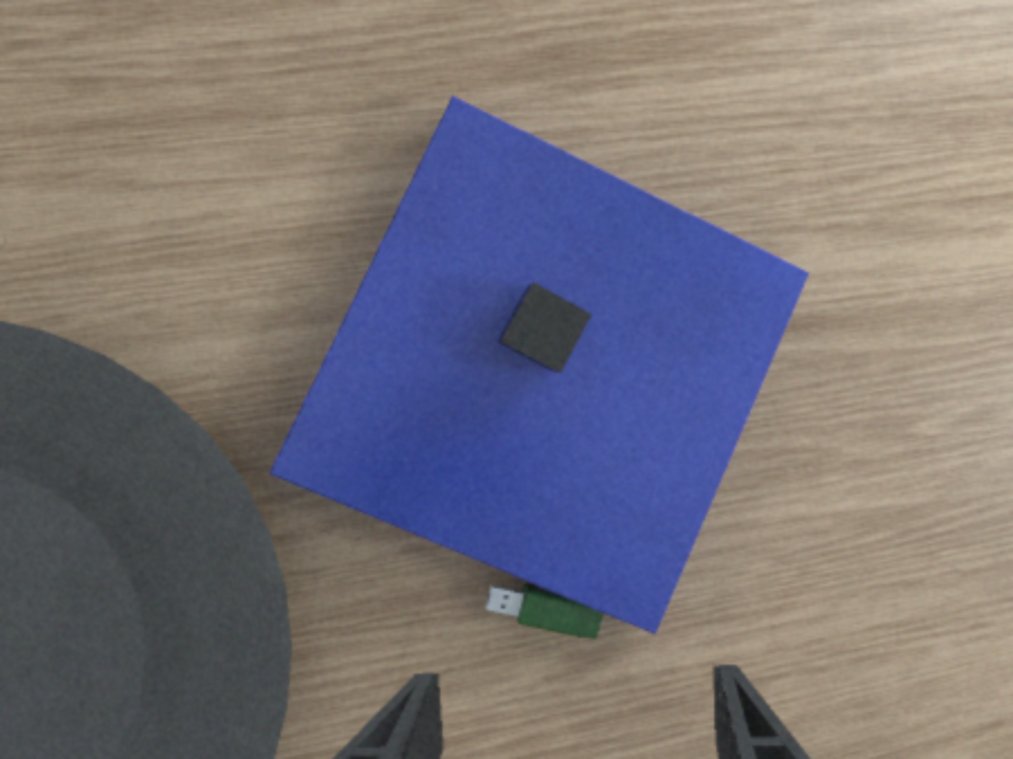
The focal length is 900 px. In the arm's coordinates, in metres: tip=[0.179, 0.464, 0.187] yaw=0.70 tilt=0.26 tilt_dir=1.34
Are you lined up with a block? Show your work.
Block: pixel (544, 328)
Spot straight below the gripper: (502, 515)
Gap right in the image ≈ 0.014 m
Gap up in the image ≈ 0.064 m
Image right, in the arm's axes = (cos(yaw), sin(yaw)) = (cos(0.70), sin(0.70)) = (0.765, 0.644)
Image up, in the arm's axes = (-sin(yaw), cos(yaw)) = (-0.644, 0.765)
Move = gap right × image right + gap up × image up = 0.014 × (0.765, 0.644) + 0.064 × (-0.644, 0.765) = (-0.031, 0.058) m
Goal = tip + move = (0.179, 0.464) + (-0.031, 0.058) = (0.148, 0.522) m
Distance to move = √((-0.031)² + 0.058²) = 0.066 m
Lined up (within 0.02 m)? 0.066 ≥ 0.02, so no
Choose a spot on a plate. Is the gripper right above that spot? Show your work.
Plate: pixel (66, 602)
Spot straight below the gripper: (502, 515)
Gap right in the image ≈ -0.145 m
Gap up in the image ≈ -0.022 m
Image right, in the arm's axes = (cos(yaw), sin(yaw)) = (cos(0.70), sin(0.70)) = (0.765, 0.644)
Image up, in the arm's axes = (-sin(yaw), cos(yaw)) = (-0.644, 0.765)
Move = gap right × image right + gap up × image up = -0.145 × (0.765, 0.644) + (-0.022) × (-0.644, 0.765) = (-0.097, -0.110) m
Goal = tip + move = (0.179, 0.464) + (-0.097, -0.110) = (0.082, 0.354) m
Distance to move = √((-0.097)² + (-0.110)²) = 0.147 m
Lined up (within 0.02 m)? 0.147 ≥ 0.02, so no
